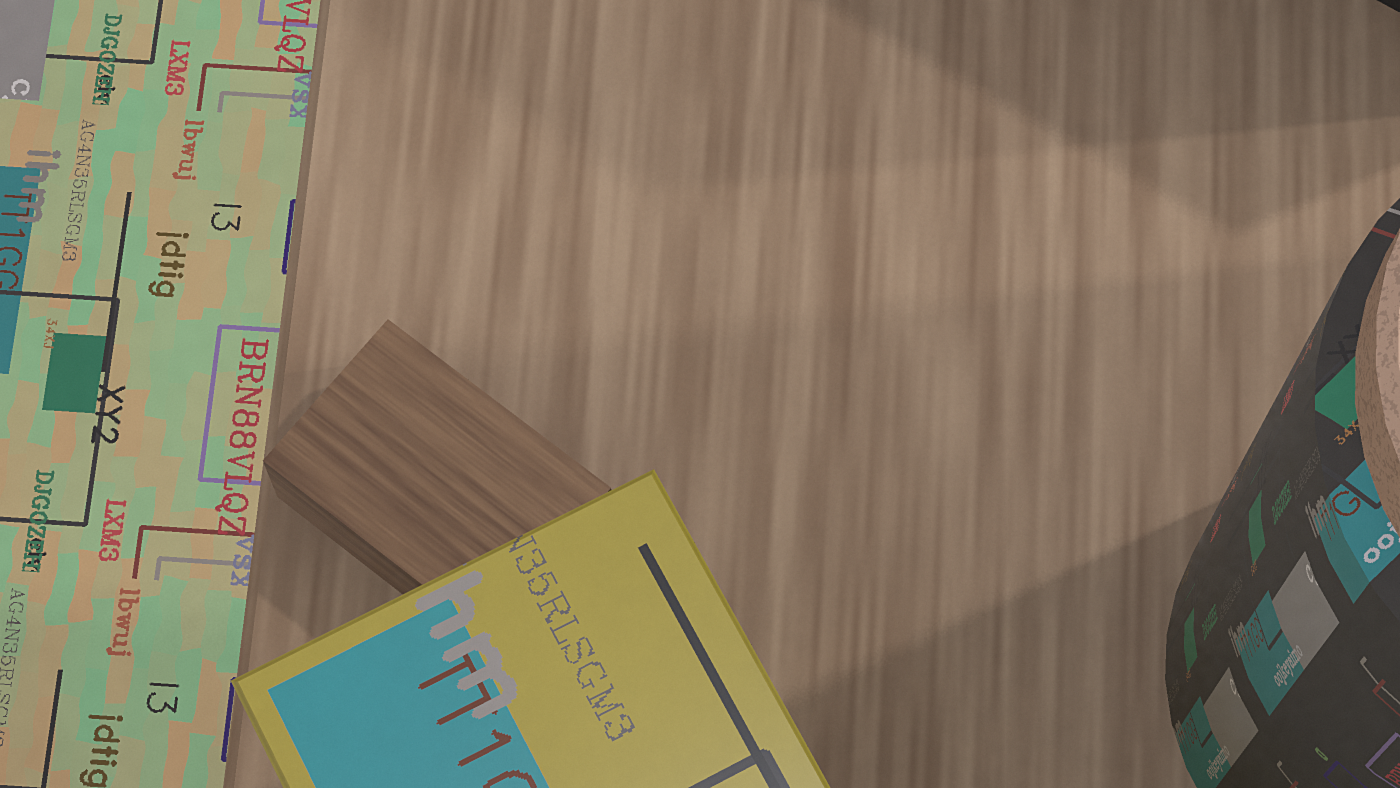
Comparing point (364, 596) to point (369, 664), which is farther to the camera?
point (364, 596)

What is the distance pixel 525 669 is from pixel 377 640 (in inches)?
0.77

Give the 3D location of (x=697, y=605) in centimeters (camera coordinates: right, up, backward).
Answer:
(0.0, -2.7, -39.1)

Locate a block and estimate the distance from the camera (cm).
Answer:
[420,465], 45.4 cm

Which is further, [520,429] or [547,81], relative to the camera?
[547,81]

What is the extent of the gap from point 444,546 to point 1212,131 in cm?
14.5

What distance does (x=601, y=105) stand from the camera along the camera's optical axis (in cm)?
49.4

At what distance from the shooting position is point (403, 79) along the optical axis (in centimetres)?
49.6

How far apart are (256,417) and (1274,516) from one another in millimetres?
947

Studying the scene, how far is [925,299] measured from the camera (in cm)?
48.3

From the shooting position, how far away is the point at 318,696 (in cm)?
38.7

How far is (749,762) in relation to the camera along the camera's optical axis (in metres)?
0.384

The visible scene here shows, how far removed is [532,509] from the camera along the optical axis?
452mm

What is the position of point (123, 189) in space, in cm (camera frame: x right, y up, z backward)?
(-25.2, 8.9, -131.9)

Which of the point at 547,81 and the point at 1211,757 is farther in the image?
the point at 547,81

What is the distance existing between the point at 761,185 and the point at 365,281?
6.6cm

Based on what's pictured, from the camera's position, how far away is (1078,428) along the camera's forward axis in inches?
18.73

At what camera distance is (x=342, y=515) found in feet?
1.482
